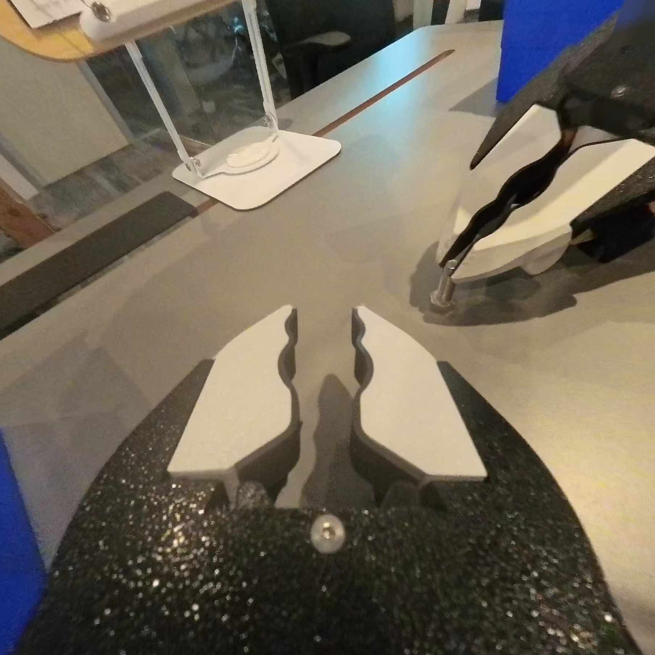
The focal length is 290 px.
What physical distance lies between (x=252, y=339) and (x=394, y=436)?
0.059 meters

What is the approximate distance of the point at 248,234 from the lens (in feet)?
1.005

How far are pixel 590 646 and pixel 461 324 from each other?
16.9cm

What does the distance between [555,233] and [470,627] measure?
6.24 inches

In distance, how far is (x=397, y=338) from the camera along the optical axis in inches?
4.17

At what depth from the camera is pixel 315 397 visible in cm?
18.2

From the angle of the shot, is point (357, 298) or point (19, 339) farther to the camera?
point (19, 339)

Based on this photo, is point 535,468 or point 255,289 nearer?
point 535,468

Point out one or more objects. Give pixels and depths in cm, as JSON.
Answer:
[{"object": "grey table", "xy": [315, 254], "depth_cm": 26.6}, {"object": "small steel bolt", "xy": [443, 284], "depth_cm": 18.6}, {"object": "blue bin", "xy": [541, 39], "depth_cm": 30.1}]

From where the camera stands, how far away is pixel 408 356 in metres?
0.097

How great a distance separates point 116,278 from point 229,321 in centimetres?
16.4

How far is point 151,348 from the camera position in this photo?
23.4cm

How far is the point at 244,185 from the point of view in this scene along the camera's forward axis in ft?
1.207

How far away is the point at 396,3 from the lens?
3.063m

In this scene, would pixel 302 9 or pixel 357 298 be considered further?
pixel 302 9

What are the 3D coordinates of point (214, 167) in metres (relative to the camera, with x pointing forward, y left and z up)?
(0.412, 0.160, 0.224)

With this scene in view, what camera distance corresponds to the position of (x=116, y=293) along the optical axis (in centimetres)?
29.0

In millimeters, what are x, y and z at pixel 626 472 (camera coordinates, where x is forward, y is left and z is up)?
(131, -134, -65)
